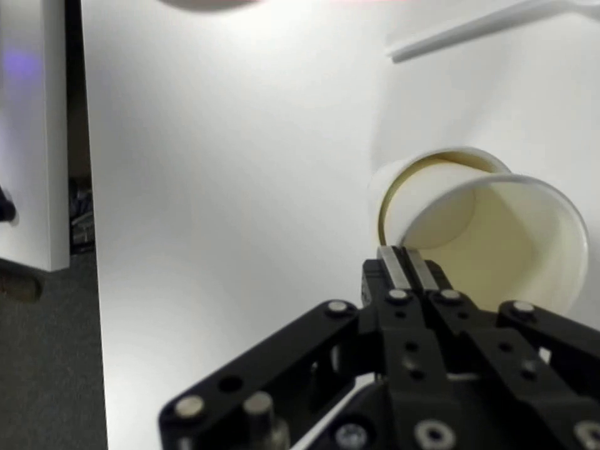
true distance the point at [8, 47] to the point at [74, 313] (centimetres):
138.8
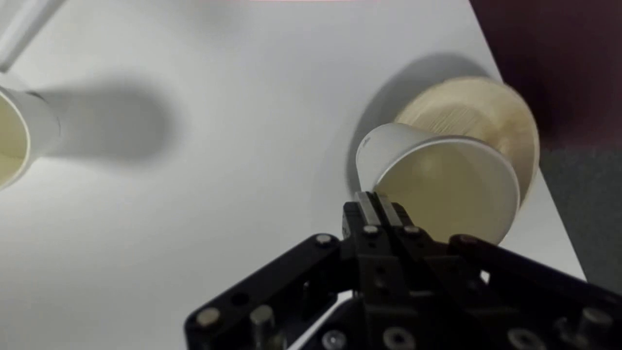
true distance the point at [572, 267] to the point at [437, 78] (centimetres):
41.3
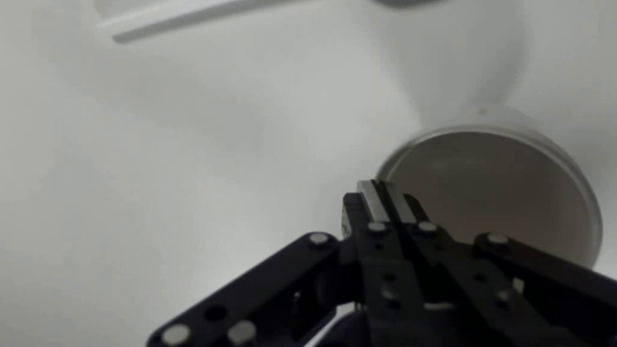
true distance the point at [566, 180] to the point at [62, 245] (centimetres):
25.5
